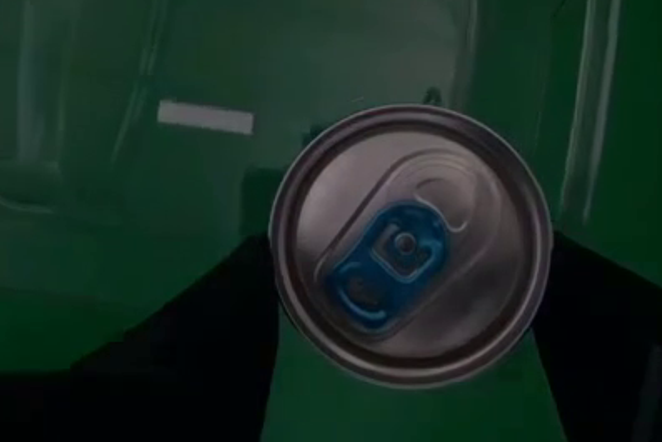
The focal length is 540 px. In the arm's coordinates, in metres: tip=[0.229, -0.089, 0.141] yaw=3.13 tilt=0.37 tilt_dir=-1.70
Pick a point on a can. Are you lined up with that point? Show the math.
Can: pixel (412, 227)
Going straight down, the gripper lands at: (390, 260)
Gap right in the picture ≈ 0.001 m
Gap up in the picture ≈ 0.008 m
Picture right, in the arm's axes = (cos(yaw), sin(yaw)) = (cos(3.13), sin(3.13)) = (-1.000, 0.012)
Picture up, in the arm's axes = (-sin(yaw), cos(yaw)) = (-0.012, -1.000)
Move = gap right × picture right + gap up × picture up = 0.001 × (-1.000, 0.012) + 0.008 × (-0.012, -1.000) = (-0.001, -0.008) m
Goal = tip + move = (0.229, -0.089) + (-0.001, -0.008) = (0.228, -0.097) m
Length of the move = √((-0.001)² + (-0.008)²) = 0.008 m
Lined up (within 0.02 m)? 0.008 < 0.02, so yes
